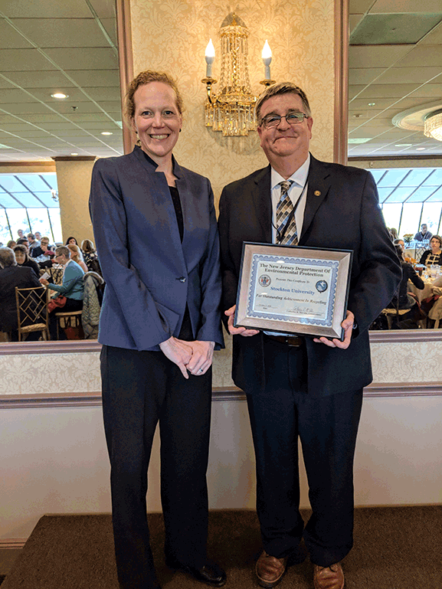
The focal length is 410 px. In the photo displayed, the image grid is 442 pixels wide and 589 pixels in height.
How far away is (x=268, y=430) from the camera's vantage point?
161 cm

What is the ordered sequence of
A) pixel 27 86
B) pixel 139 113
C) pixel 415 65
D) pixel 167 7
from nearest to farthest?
pixel 139 113, pixel 167 7, pixel 415 65, pixel 27 86

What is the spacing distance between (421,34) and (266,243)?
1613mm

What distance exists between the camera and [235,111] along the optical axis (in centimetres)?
188

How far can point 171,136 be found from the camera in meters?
1.41

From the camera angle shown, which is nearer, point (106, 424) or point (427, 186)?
point (106, 424)

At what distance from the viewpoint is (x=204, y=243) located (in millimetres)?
1485

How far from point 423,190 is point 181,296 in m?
1.74

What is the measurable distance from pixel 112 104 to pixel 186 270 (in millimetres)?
1299

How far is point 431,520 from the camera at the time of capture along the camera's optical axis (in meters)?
2.03

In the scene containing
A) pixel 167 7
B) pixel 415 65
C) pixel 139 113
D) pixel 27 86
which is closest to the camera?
pixel 139 113

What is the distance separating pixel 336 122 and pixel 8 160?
7.16 metres

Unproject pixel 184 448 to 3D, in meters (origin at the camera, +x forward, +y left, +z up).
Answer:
(1.55, 0.14, -0.58)

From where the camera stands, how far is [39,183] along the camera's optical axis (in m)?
9.40

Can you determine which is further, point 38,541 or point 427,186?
point 427,186

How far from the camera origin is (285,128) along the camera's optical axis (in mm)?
1419

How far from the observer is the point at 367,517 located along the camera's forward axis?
2082mm

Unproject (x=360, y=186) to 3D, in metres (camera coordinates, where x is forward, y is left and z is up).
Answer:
(1.46, -0.49, 0.38)

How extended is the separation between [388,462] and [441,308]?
85 cm

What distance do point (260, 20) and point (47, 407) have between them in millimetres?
2106

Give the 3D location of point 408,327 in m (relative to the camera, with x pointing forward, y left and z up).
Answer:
(2.10, -0.96, -0.17)

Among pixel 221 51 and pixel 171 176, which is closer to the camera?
pixel 171 176

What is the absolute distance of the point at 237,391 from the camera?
2064 mm
